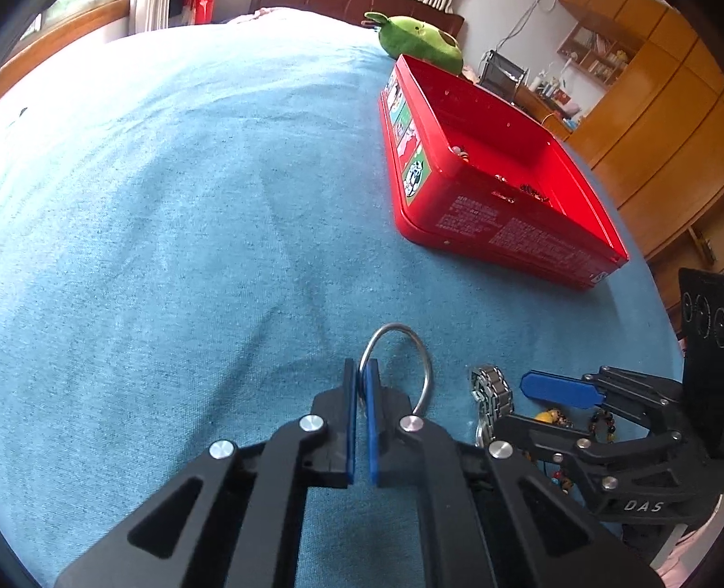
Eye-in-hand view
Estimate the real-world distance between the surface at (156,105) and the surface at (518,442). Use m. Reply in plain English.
The surface at (156,105) and the surface at (518,442) sit about 0.374 metres from each other.
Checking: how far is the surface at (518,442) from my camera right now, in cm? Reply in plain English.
From the lens, the surface at (518,442) is about 11.2 centimetres away.
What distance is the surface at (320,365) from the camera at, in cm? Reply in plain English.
The surface at (320,365) lies at roughly 12.8 centimetres from the camera.
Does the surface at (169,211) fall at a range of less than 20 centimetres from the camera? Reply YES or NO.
YES
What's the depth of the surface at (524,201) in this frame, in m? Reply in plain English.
The surface at (524,201) appears at a camera distance of 0.147 metres.
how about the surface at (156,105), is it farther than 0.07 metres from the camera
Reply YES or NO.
YES
